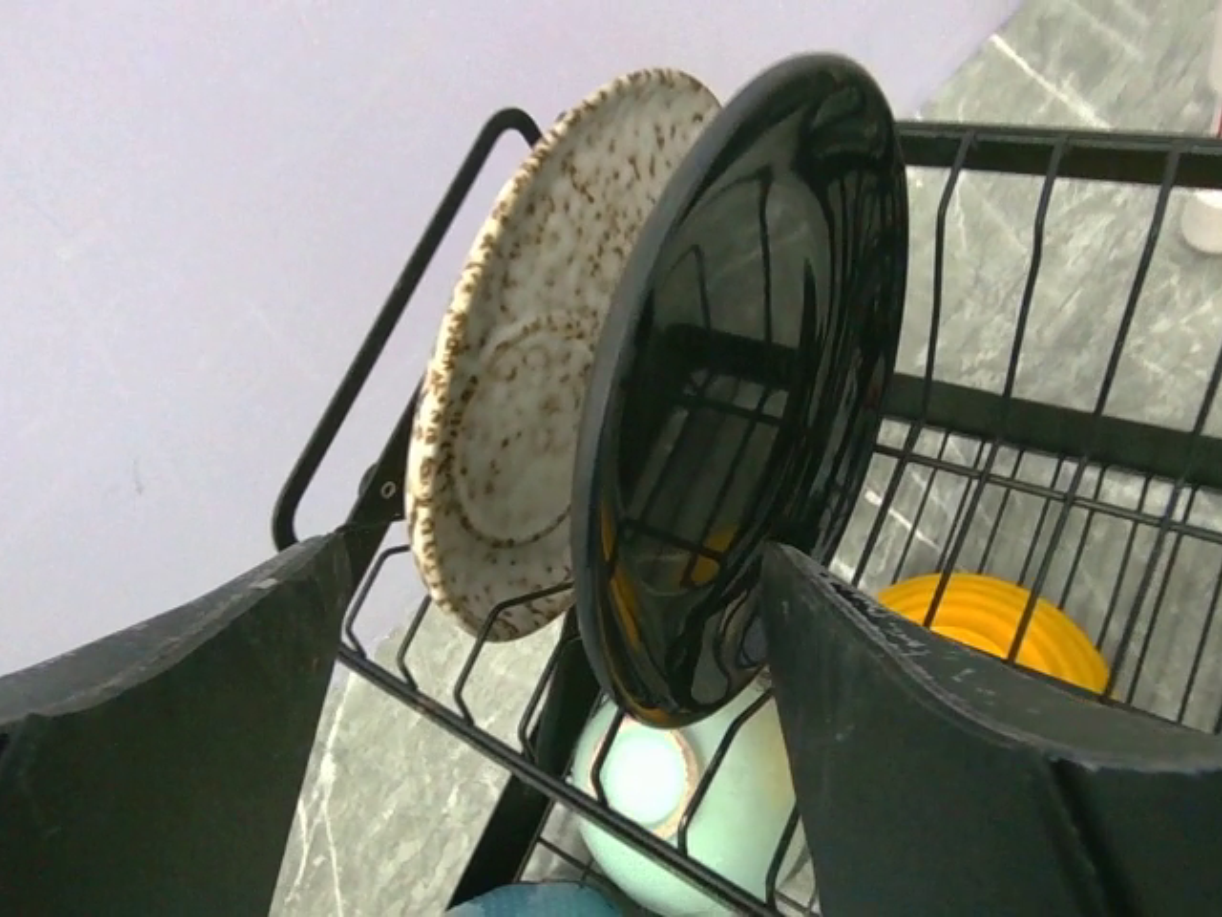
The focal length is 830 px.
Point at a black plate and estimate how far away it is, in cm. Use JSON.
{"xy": [747, 339], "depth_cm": 18.8}
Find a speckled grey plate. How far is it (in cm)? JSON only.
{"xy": [506, 373], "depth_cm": 22.2}
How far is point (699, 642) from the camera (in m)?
0.191
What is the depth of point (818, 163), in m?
0.186
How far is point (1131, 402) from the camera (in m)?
0.408
